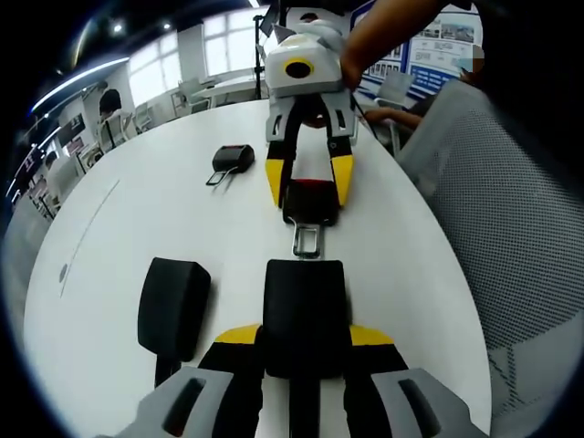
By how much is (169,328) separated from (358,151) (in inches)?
12.57

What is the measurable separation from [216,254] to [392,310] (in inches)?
6.11

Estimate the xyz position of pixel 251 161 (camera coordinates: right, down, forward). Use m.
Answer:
(-0.070, -0.100, 0.252)

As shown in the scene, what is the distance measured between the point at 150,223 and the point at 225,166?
125 mm

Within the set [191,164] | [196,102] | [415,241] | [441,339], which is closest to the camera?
[441,339]

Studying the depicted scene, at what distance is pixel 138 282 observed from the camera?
0.14m

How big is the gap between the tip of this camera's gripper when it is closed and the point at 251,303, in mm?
45

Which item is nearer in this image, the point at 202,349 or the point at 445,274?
the point at 202,349

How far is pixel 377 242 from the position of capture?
168 mm

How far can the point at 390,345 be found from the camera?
3.00 inches

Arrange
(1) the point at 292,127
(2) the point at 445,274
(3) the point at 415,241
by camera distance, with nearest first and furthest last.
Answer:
(2) the point at 445,274 → (3) the point at 415,241 → (1) the point at 292,127

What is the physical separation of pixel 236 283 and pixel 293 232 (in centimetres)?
6.8

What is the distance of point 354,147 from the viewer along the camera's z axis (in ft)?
0.94

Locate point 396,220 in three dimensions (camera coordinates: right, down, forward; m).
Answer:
(0.100, -0.014, 0.186)

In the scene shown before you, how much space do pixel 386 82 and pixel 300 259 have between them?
2311mm

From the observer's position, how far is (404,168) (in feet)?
0.88

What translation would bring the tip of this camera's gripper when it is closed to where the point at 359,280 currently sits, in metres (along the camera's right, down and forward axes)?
(0.042, -0.021, 0.030)

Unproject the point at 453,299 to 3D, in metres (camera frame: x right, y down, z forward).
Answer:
(0.137, 0.060, 0.127)

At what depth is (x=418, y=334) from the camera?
113mm

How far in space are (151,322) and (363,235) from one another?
19.0 cm

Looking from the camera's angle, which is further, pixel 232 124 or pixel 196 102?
pixel 196 102

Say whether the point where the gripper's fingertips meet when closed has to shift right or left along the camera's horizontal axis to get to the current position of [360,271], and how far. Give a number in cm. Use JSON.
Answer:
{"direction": "right", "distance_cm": 4.5}

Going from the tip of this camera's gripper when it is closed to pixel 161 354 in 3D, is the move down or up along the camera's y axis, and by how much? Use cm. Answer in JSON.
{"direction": "down", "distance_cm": 2.4}

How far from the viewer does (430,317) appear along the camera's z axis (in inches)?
4.75

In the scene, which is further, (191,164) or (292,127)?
(191,164)

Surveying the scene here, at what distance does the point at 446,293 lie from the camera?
0.13 m

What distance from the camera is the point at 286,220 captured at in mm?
177
